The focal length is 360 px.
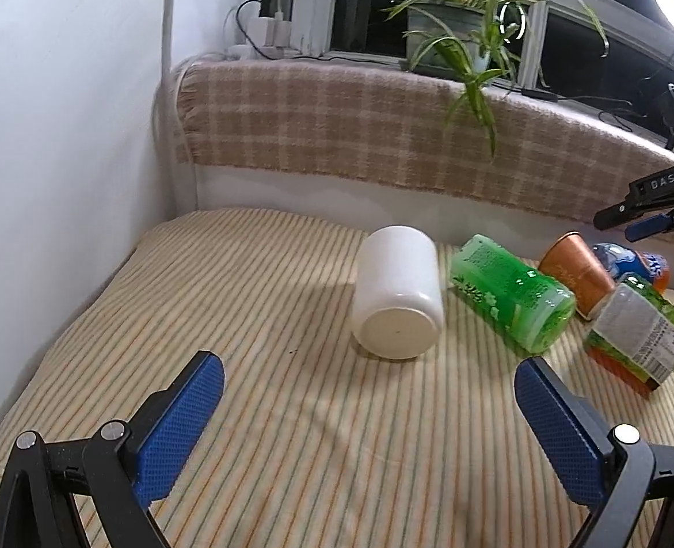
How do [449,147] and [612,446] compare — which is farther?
[449,147]

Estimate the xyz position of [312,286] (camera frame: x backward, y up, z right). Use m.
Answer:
(-0.339, -0.012, -0.024)

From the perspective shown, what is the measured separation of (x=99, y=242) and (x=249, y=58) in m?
0.359

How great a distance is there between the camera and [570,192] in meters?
0.366

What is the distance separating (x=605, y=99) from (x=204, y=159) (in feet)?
4.158

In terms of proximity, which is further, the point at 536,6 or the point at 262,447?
the point at 536,6

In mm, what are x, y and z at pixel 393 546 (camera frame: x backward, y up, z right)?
(-153, -152, 28)

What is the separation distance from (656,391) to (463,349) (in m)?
0.221

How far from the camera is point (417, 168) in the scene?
1.291 feet

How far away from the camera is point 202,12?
1.261ft

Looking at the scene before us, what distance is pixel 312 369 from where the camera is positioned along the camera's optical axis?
0.257 meters

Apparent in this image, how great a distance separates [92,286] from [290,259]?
0.237 m

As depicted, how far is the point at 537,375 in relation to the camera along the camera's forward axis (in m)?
0.088

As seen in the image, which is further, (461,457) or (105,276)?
(105,276)

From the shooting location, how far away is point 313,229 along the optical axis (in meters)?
0.429

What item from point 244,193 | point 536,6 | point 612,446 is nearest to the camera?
point 612,446

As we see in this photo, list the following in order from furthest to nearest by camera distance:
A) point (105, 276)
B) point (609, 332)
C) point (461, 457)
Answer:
1. point (105, 276)
2. point (609, 332)
3. point (461, 457)

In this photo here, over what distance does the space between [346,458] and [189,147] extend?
0.412 m

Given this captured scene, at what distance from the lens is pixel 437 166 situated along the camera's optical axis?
38.8 cm

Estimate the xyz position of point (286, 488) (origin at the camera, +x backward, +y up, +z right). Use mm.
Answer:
(-181, -126, -32)

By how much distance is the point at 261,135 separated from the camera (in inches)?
15.89

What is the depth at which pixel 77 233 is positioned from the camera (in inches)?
11.83

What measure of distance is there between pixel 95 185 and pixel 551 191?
533 millimetres
